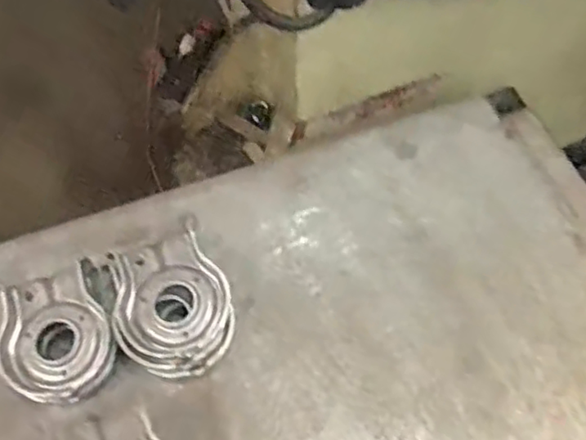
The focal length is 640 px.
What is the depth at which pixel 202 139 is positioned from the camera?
1.457 metres

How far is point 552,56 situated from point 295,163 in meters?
0.394

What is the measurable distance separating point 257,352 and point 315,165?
0.702 ft

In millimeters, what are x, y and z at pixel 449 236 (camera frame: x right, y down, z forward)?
(164, 18, 682)

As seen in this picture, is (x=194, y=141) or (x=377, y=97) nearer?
(x=377, y=97)

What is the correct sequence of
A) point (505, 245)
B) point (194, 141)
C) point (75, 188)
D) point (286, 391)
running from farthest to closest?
point (75, 188) > point (194, 141) > point (505, 245) > point (286, 391)

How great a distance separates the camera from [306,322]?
643 mm

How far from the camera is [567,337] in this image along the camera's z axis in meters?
0.628

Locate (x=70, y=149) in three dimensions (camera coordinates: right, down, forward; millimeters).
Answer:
(-672, -214, 1920)

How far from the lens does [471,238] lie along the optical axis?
0.681 metres

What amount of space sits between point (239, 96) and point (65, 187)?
0.745m

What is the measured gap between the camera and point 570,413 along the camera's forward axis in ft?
1.940

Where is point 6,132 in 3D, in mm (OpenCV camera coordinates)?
(-872, -268, 1931)

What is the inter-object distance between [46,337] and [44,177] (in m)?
1.409

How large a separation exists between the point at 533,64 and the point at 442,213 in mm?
298

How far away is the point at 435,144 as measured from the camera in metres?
0.735

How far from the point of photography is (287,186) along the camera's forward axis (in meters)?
0.698

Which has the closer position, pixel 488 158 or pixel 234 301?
pixel 234 301

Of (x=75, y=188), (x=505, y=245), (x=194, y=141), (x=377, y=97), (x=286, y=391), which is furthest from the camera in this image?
(x=75, y=188)

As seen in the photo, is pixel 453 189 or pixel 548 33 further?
pixel 548 33

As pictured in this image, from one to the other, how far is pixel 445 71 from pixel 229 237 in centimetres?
35.3

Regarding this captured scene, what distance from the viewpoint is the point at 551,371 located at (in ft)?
2.009

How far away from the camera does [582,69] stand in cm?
90.7
